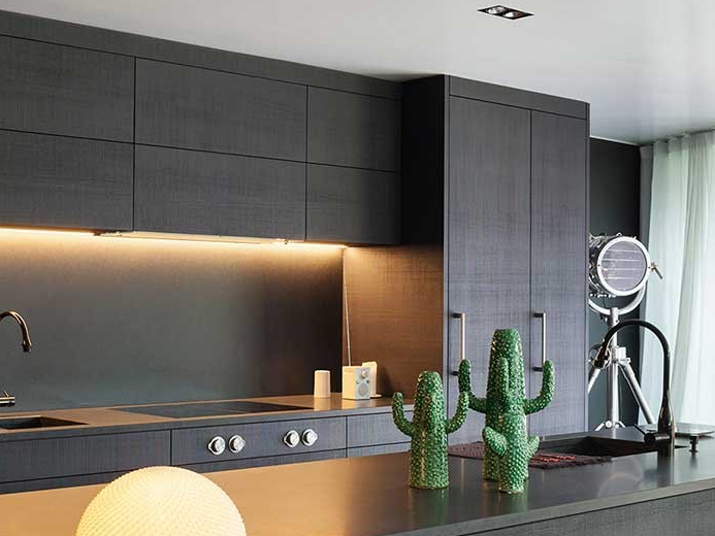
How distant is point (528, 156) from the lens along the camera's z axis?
5840 mm

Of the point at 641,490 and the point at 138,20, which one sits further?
the point at 138,20

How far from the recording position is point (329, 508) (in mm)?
2370

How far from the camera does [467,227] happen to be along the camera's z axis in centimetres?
550

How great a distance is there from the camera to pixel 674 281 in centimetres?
730

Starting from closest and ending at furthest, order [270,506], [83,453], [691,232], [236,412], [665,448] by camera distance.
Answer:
[270,506] < [665,448] < [83,453] < [236,412] < [691,232]

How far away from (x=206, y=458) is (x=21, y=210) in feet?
3.92

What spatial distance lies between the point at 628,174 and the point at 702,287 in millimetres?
933

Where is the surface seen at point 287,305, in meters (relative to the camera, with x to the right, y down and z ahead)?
(-0.35, 0.19, 5.62)

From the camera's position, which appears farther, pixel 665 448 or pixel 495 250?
pixel 495 250

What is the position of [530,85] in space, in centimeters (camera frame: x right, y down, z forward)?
(84, -90, 569)

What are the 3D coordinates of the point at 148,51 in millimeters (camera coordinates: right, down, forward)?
(-848, -879, 4561)

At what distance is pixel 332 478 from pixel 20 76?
220 centimetres

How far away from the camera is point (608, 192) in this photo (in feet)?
24.3

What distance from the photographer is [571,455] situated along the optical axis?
3500mm

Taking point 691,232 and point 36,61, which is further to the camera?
point 691,232

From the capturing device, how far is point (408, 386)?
5.50 meters

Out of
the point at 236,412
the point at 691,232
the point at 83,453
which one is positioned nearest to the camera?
the point at 83,453

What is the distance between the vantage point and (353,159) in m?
5.36

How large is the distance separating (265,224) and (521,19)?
142 cm

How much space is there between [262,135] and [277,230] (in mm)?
424

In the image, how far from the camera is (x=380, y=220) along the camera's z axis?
548 centimetres

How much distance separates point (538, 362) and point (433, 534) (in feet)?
12.2
